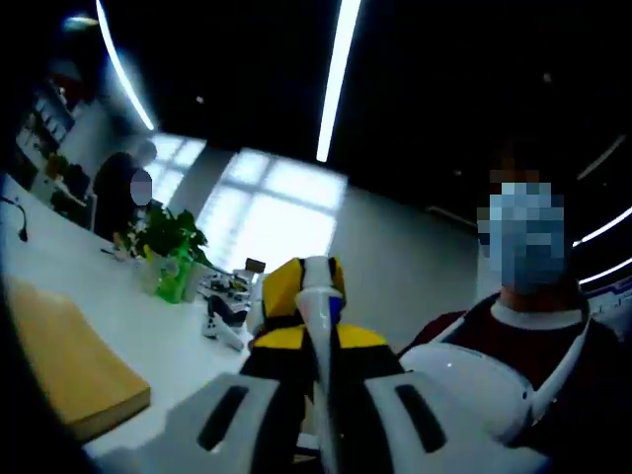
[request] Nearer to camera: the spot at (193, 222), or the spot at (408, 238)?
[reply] spot at (193, 222)
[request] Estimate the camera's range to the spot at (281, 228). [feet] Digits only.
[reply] 8.3
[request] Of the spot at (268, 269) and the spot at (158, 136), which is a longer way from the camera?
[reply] spot at (158, 136)
